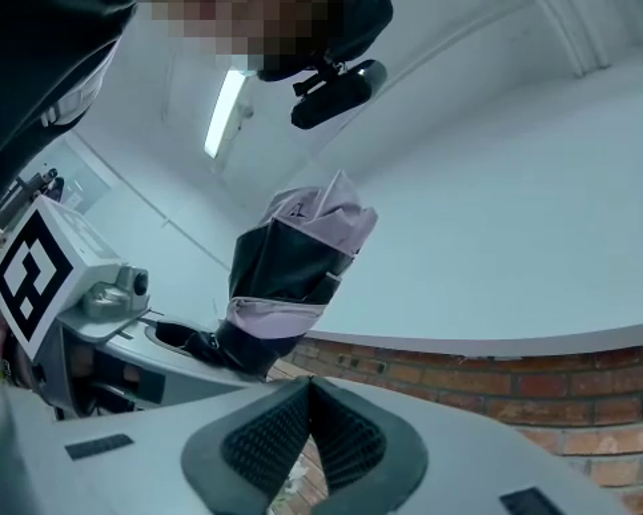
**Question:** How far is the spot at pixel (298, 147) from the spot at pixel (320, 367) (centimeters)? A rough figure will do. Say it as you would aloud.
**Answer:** Two hundred nine centimetres

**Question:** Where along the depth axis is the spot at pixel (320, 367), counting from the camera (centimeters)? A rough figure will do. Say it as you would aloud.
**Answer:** Seventy-eight centimetres

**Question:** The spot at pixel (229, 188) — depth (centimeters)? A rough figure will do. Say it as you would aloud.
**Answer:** Two hundred ninety-seven centimetres

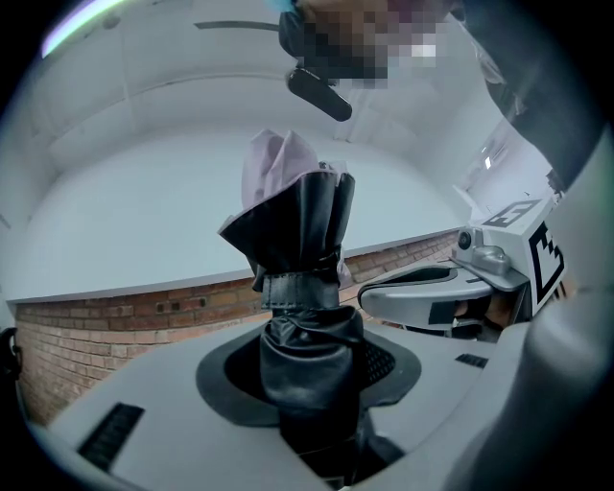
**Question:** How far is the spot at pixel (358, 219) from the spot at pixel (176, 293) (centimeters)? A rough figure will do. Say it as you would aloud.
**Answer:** Ninety-three centimetres

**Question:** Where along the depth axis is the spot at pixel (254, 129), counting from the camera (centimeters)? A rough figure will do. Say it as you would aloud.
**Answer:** One hundred five centimetres

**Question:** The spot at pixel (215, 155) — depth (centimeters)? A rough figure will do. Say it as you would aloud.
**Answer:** Seventy-four centimetres

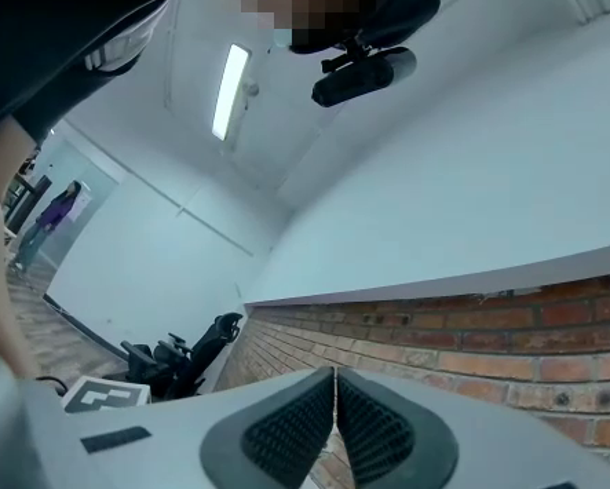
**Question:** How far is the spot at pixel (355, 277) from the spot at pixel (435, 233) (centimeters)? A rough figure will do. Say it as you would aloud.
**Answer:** Thirty-four centimetres

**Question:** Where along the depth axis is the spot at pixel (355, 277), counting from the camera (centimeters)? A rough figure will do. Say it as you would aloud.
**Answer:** Seventy-six centimetres

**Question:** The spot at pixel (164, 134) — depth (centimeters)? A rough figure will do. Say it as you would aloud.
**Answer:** Two hundred eighty-three centimetres

